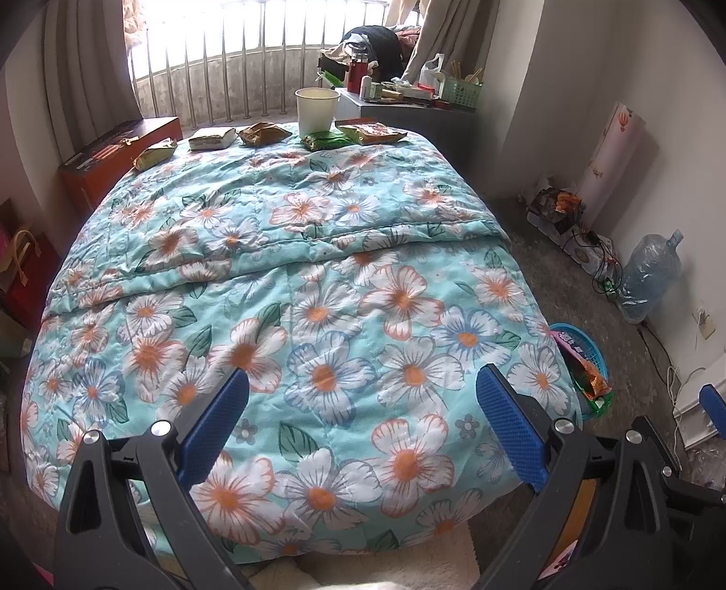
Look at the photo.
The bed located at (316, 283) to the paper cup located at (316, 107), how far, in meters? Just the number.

0.309

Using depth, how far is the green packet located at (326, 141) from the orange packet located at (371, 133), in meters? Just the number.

0.083

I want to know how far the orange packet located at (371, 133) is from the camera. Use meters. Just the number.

0.423

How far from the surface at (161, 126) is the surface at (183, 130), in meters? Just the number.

1.396

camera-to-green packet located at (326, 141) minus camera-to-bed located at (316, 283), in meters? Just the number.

0.148

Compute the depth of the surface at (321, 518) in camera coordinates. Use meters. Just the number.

0.137

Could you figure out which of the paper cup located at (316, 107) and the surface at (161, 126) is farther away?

surface at (161, 126)

